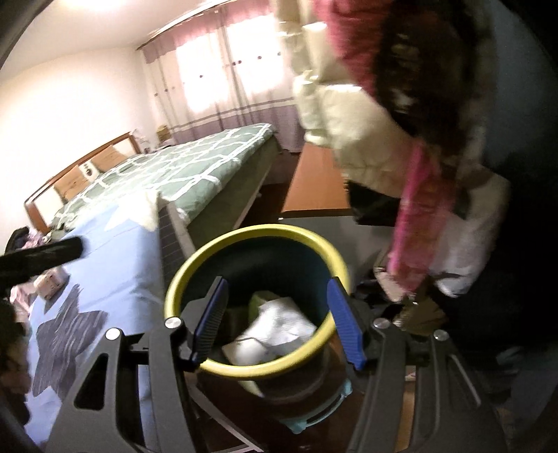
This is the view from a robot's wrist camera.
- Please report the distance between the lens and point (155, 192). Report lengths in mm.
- Roughly 465 mm from the viewpoint.
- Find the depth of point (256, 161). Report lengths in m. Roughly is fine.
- 1.56 m, roughly.
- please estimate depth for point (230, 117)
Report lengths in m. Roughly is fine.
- 2.78 m from the camera.
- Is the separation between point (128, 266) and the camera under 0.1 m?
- nope
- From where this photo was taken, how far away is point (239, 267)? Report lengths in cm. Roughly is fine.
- Estimated at 36 cm.
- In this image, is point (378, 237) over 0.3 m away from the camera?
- yep
